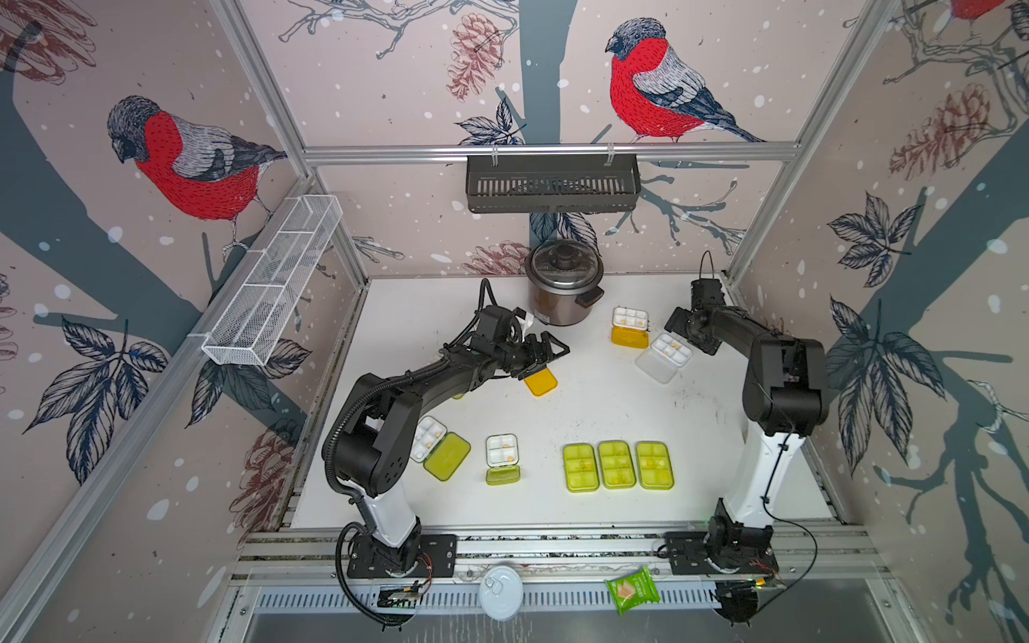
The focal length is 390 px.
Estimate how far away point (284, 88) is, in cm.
85.0
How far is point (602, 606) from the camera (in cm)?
70.2
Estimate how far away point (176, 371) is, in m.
0.598
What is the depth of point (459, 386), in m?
0.644
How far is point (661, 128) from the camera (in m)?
0.935
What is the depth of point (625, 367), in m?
1.027
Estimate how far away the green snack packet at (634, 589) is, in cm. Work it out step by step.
Endpoints: (613, 597), (656, 581)
Actual size ≈ 8.6 cm
Size in pixels = √((656 - 613)² + (597 - 581)²) = 46 px
Distance from the camera = focal length × actual size / size in pixels = 390 × 8.6 / 46 = 72.9 cm
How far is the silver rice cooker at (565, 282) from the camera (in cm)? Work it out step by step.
Endpoints: (565, 239), (565, 326)
Actual size ≈ 24.9 cm
Size in pixels = 326 - 239 = 87 px
Distance from the camera = focal length × actual size / size in pixels = 390 × 24.9 / 87 = 111.6 cm
